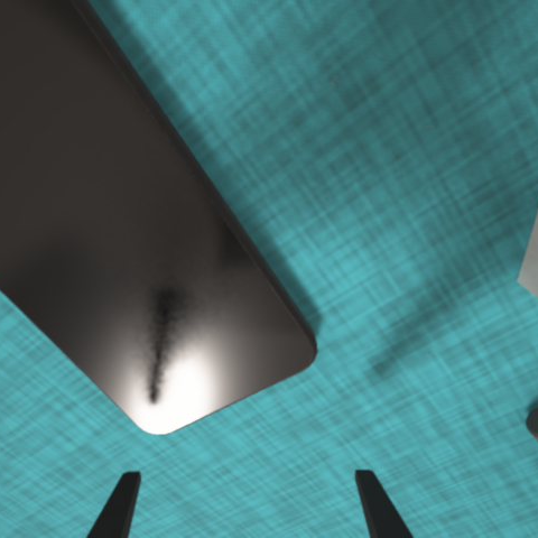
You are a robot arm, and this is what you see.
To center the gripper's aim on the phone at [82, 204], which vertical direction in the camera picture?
Up.
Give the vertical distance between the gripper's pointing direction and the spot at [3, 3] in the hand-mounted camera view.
Up: 13.5 centimetres.
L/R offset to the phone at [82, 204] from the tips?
Left: 4.6 centimetres.
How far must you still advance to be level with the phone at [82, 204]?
About 1.5 centimetres.
